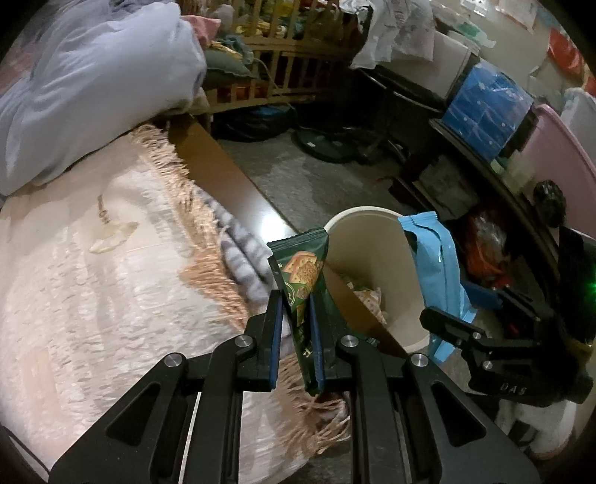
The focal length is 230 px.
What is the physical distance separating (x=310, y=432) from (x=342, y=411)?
33 millimetres

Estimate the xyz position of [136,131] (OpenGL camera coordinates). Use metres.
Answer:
(-0.239, 0.169, -0.253)

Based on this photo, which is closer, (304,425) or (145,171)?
(304,425)

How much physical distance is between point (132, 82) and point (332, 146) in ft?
3.53

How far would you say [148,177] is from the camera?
0.23m

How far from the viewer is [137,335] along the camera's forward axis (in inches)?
5.78

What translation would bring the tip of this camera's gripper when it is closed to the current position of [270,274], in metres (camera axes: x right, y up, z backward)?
(-0.021, 0.009, -0.062)

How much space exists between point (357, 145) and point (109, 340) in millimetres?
1343

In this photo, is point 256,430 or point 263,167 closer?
point 256,430

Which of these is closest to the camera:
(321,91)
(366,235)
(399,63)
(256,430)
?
(256,430)

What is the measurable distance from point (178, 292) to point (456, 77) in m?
1.26

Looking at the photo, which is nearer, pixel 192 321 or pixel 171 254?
pixel 192 321

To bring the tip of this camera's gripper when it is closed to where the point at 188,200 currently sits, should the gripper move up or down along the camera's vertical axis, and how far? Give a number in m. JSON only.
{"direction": "up", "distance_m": 0.081}

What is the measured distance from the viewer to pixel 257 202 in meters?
0.27

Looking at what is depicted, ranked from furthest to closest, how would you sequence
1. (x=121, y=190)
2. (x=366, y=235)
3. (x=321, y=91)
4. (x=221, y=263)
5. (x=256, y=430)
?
(x=321, y=91) → (x=366, y=235) → (x=121, y=190) → (x=221, y=263) → (x=256, y=430)

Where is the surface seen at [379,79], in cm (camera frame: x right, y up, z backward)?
(38.5, 75.5, -80.1)

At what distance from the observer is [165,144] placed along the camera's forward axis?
265 mm

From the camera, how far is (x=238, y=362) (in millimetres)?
69

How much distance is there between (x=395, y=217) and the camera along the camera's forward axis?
419mm

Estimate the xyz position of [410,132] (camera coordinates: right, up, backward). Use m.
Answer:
(0.639, 0.622, -1.056)

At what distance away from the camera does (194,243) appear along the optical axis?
20.3cm

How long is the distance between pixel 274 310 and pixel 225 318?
0.09 metres

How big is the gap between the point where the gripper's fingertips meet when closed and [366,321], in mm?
113

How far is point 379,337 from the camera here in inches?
7.93

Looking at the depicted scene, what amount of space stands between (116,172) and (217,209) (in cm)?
18.0

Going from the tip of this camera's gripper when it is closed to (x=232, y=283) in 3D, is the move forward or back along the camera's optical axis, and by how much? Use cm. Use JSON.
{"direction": "forward", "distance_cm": 5.2}

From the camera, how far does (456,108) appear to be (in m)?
0.63
